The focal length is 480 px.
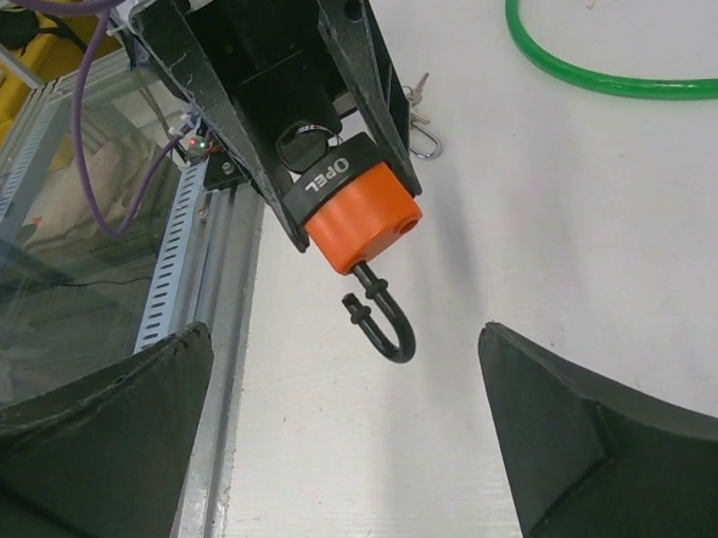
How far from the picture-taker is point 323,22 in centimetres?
20.1

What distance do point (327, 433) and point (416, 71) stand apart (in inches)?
14.25

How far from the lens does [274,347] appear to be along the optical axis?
0.374 metres

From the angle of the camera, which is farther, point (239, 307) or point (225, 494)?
point (239, 307)

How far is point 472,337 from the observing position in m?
0.317

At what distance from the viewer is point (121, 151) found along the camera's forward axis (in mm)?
695

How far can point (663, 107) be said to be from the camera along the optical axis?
1.156 ft

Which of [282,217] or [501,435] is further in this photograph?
[282,217]

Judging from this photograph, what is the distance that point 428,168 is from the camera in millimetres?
409

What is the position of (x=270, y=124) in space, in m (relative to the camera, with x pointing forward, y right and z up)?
(0.244, -0.045, 0.074)

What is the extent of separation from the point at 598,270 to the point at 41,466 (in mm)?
316

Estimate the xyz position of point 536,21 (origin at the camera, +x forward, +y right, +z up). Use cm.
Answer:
(45.4, 16.9, 23.6)

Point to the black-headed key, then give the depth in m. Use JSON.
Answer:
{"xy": [308, 140], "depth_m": 0.209}

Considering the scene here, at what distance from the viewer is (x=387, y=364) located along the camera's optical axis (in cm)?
33.1

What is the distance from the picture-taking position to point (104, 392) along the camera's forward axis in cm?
8.7

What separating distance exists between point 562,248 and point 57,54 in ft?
9.236

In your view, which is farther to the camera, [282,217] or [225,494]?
[225,494]

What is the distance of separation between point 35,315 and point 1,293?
99 millimetres
